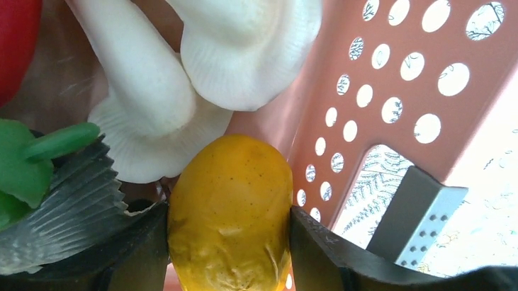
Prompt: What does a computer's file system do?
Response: A file system organizes how files are stored, named and found on a storage device.

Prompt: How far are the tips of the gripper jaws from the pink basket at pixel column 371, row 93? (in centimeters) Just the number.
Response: 8.1

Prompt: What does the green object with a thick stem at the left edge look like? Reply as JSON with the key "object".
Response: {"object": "green pepper"}

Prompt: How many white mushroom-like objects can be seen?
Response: There are two white mushroom-like objects.

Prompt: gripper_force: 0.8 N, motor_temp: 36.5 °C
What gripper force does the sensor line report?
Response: The reported gripper force is 0.8 N.

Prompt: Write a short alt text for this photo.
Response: A gripper holds a rounded item beside other food-like items in a container with holes in its side.

